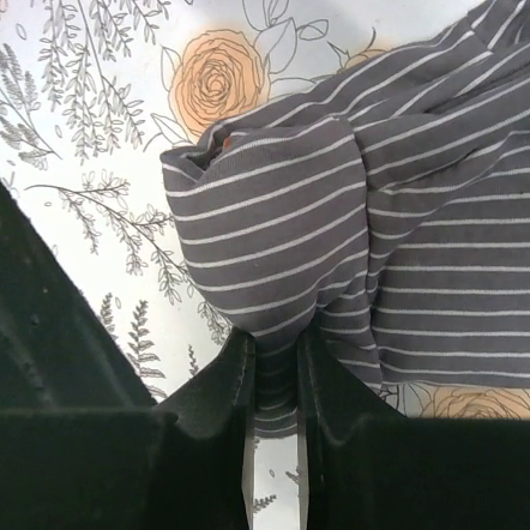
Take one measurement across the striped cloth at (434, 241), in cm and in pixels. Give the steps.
Physical span ≈ 9.7 cm
Endpoints: (411, 44), (451, 384)
Span in pixels = sqrt((451 - 411)^2 + (384 - 44)^2) = 342 px
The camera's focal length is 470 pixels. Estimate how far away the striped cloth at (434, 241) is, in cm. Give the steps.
Depth = focal length * physical span / span in pixels = 470 * 9.7 / 342 = 13.3 cm
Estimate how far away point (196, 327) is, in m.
0.19
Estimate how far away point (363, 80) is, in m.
0.13
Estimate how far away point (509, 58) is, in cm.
11.0
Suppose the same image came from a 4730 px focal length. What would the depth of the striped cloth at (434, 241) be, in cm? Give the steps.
Depth = focal length * physical span / span in pixels = 4730 * 9.7 / 342 = 134.2 cm
